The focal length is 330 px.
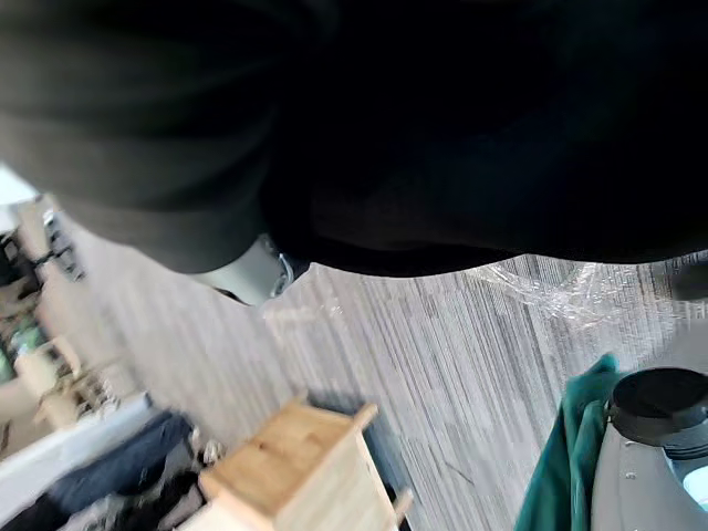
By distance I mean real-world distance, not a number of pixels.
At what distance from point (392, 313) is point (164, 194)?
34.92 inches

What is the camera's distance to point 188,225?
0.274ft

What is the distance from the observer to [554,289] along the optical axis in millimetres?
658

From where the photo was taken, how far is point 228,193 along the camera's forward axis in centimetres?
8.2

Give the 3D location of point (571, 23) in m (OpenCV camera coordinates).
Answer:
(0.083, -0.093, 0.120)

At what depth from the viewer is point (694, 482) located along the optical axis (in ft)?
0.349

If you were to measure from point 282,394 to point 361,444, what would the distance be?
1.531ft

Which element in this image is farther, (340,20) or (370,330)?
(370,330)

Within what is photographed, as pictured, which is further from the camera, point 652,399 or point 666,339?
point 666,339

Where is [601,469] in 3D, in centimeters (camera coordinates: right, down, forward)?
(8.5, 6.3, 10.9)

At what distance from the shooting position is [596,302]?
2.033ft

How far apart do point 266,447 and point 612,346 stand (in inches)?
41.37

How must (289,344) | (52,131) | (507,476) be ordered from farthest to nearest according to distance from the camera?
1. (289,344)
2. (507,476)
3. (52,131)

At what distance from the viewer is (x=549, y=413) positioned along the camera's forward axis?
750mm

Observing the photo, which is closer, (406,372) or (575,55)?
(575,55)

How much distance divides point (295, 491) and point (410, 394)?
1.376ft

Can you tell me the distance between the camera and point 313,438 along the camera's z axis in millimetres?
1099

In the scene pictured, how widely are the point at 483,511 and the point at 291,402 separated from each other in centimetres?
77.5

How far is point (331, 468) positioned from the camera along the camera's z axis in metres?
0.999

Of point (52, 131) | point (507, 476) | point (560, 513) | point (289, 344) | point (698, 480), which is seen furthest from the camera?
point (289, 344)

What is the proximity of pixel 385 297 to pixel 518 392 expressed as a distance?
15.44 inches

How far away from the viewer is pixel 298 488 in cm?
94.0

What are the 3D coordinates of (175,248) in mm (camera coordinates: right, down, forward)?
(-45, -8, 89)
